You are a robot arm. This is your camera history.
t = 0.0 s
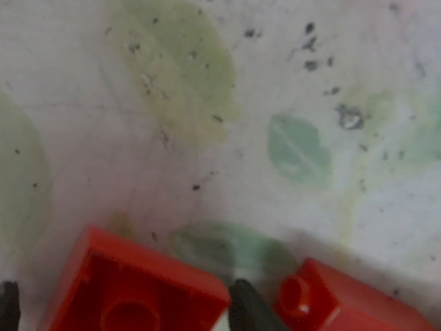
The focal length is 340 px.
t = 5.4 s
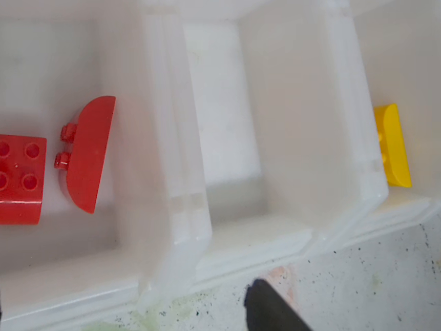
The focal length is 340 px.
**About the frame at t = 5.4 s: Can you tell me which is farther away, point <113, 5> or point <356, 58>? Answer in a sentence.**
Comparing point <356, 58> and point <113, 5>, the more distant object is point <356, 58>.

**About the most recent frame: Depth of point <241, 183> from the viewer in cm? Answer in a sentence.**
The photo places point <241, 183> at a depth of 27.6 cm.

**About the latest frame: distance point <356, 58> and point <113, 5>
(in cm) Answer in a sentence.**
The estimated distance from point <113, 5> to point <356, 58> is 15.0 cm.

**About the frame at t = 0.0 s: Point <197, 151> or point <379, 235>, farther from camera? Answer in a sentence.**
Of point <197, 151> and point <379, 235>, the more remote from the camera is point <379, 235>.

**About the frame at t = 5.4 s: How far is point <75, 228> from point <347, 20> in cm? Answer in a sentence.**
The real-world distance between point <75, 228> and point <347, 20> is approximately 20.6 cm.

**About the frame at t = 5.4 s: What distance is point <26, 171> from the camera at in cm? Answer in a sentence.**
Point <26, 171> has a depth from the camera of 17.1 cm.

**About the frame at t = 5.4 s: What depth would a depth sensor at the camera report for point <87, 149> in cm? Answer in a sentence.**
The range from the camera to point <87, 149> is 18.0 cm.

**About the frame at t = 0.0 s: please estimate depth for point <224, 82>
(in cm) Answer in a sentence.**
The z-distance from the camera to point <224, 82> is 8.1 cm.

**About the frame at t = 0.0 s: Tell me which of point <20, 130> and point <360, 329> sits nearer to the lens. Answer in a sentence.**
For point <20, 130> versus point <360, 329>, closer to the camera is point <20, 130>.

